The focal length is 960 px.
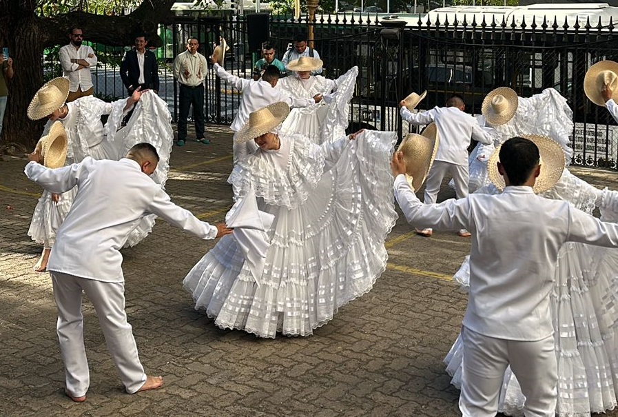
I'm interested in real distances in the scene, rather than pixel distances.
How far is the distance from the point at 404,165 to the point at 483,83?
32.6 feet

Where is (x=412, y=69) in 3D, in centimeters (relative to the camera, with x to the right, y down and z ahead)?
(166, -222, 1541)

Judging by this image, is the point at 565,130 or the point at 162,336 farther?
the point at 565,130

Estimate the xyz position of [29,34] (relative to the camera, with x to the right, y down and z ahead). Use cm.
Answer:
(-445, -277, 1527)

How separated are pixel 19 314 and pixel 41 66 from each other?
8.73 meters

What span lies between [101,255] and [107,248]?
6cm

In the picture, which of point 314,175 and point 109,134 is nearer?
point 314,175

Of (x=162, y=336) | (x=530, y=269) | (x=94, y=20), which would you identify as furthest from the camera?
(x=94, y=20)

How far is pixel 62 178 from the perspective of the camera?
19.6ft

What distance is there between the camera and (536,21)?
16156 mm

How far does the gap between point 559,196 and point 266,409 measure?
88.9 inches

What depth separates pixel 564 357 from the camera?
226 inches

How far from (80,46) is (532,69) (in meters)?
6.87

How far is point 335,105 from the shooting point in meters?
12.4

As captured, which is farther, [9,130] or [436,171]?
[9,130]

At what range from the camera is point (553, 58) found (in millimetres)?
14008

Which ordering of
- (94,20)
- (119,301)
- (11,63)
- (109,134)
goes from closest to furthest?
(119,301) → (109,134) → (11,63) → (94,20)

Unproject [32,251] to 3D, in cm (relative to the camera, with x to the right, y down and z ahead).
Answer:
(-280, 44, 970)

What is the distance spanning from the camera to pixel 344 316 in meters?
7.71

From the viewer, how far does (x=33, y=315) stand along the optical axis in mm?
7758

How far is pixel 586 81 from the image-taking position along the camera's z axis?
7.40 m

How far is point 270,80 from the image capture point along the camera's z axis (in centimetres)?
1186

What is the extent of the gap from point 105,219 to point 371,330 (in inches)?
98.9
